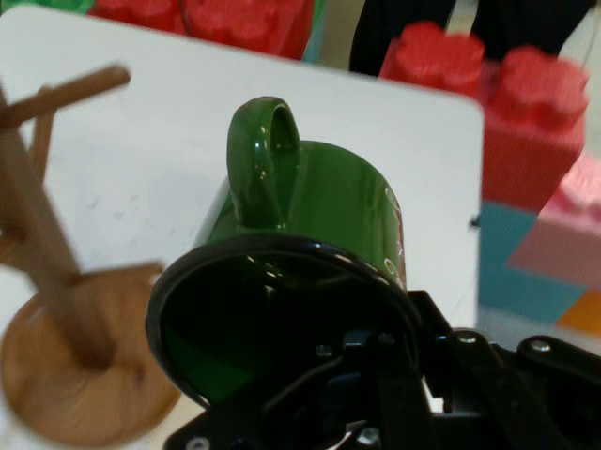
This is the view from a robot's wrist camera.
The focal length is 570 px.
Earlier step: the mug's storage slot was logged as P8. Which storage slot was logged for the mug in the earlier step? P8
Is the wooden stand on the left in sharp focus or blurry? Blurry
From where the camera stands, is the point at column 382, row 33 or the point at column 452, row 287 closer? point at column 452, row 287
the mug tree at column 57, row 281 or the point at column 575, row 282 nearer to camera mug tree at column 57, row 281
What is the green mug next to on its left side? A wooden stand with pegs
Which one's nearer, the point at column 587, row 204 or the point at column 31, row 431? point at column 31, row 431
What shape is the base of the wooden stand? Round
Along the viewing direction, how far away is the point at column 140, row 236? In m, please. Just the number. 0.56
